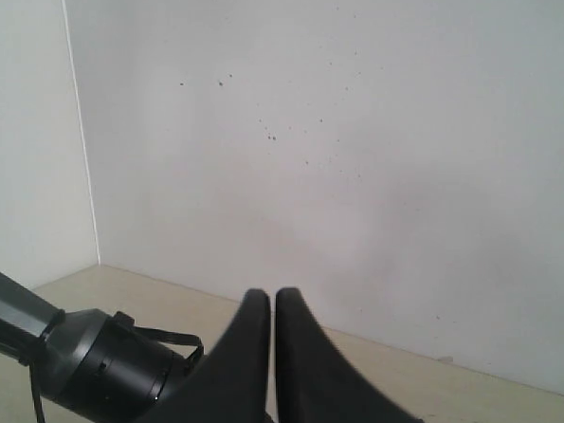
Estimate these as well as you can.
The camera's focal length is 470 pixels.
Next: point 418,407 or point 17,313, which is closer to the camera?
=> point 17,313
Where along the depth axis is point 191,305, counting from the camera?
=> 37 in
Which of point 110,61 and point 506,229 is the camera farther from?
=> point 110,61
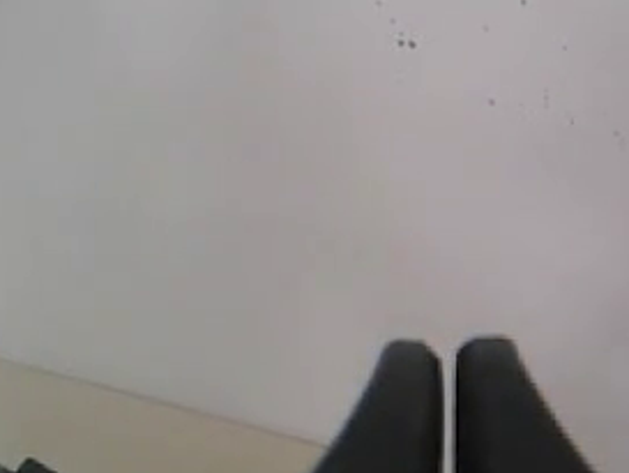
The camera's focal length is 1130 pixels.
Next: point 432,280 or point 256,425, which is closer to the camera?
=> point 432,280
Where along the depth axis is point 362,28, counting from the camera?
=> 32 in
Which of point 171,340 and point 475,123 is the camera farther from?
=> point 171,340
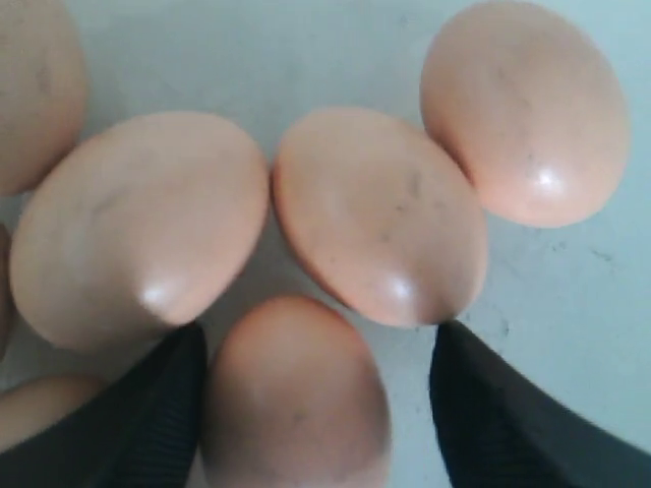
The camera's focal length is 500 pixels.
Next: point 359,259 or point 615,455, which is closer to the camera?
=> point 615,455
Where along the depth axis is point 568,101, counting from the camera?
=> 4 in
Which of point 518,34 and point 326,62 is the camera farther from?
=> point 326,62
